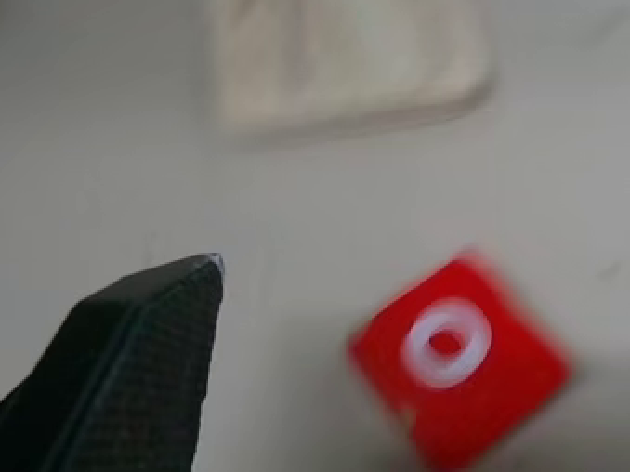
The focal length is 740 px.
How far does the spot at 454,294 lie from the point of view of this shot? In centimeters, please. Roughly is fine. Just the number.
14
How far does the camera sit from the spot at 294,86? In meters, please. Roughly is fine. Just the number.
0.17
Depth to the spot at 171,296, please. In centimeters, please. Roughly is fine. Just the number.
9
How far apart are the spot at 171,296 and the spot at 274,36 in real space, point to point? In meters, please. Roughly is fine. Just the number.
0.11
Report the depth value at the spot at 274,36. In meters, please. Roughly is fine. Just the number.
0.18
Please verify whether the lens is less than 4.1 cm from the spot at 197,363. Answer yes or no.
No
